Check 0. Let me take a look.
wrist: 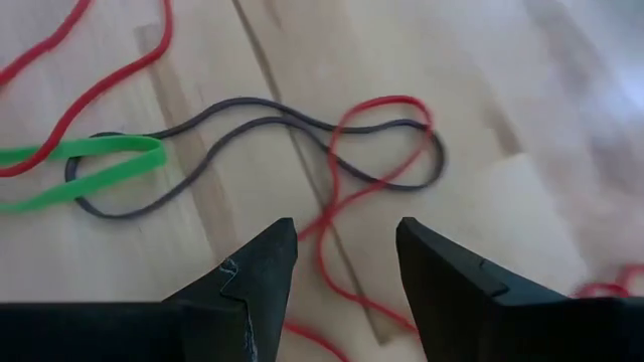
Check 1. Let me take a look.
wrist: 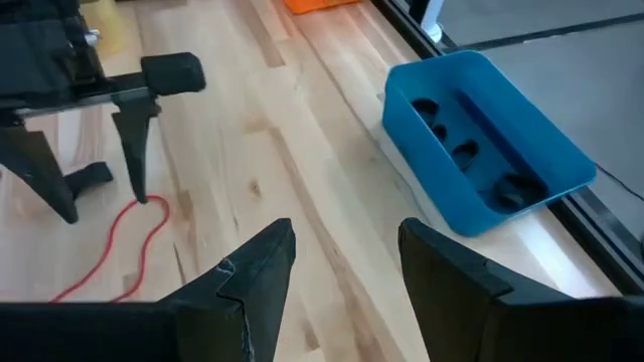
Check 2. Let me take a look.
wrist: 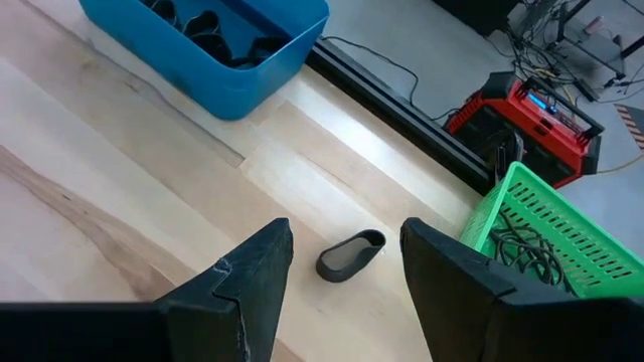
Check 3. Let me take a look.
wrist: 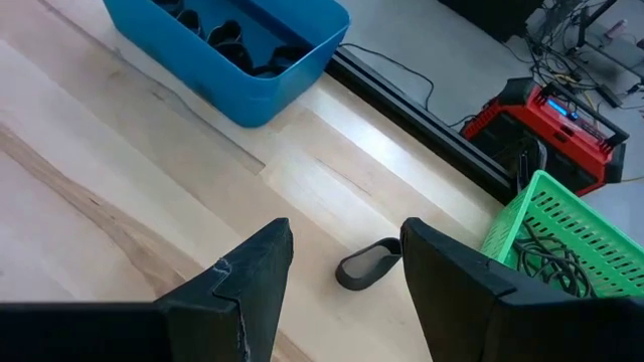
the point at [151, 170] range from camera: 234 mm
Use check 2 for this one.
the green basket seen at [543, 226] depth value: 285 mm
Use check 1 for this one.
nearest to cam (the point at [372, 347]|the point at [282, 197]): The point at [372, 347]
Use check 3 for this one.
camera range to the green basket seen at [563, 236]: 279 mm
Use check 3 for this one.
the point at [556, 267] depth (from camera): 279 mm
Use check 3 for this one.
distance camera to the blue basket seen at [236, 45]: 270 mm
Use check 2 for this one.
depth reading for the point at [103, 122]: 237 mm
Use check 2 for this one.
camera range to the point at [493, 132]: 1371 mm
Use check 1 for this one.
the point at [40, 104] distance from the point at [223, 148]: 156 mm
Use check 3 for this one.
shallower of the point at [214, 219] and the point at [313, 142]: The point at [214, 219]
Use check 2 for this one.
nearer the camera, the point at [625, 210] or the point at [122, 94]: The point at [122, 94]
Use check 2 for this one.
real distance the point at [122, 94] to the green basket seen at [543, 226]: 367 mm
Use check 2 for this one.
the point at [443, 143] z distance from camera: 311 mm
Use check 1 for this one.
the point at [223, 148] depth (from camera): 345 mm
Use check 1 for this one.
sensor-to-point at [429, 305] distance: 85 mm
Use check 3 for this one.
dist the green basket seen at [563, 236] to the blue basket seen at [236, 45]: 321 mm
